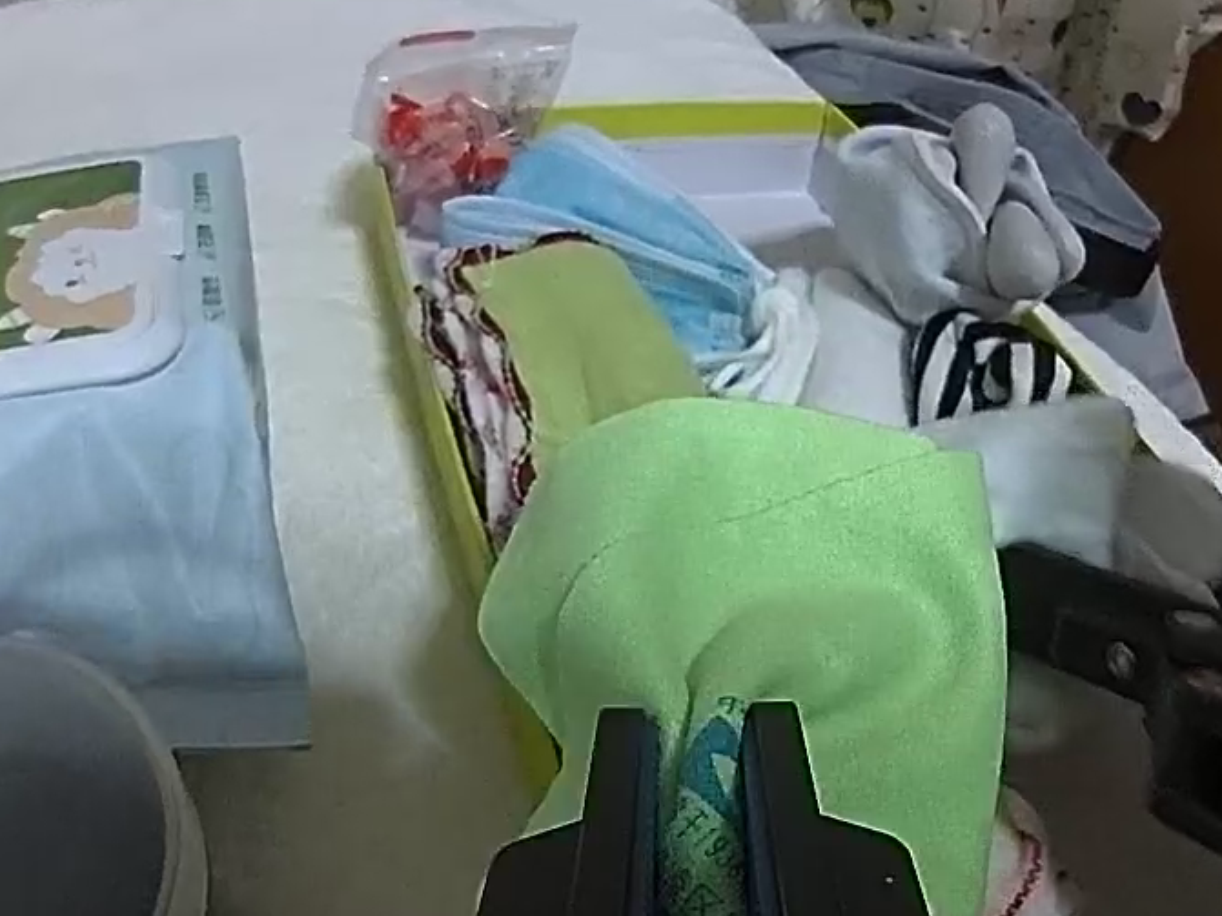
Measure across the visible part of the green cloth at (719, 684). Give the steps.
Actual span ≈ 6.4 cm
Endpoints: (542, 721), (1005, 627)
Span in pixels = √((1005 - 542)² + (721 - 627)²) = 472 px
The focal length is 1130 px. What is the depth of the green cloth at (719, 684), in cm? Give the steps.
Distance = focal length · actual span / span in pixels = 1130 · 6.4 / 472 = 15.3 cm
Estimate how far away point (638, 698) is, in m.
0.13
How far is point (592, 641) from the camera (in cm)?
13.7
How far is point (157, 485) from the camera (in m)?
0.17
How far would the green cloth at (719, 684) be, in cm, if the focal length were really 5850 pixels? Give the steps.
Distance = focal length · actual span / span in pixels = 5850 · 6.4 / 472 = 79.3 cm
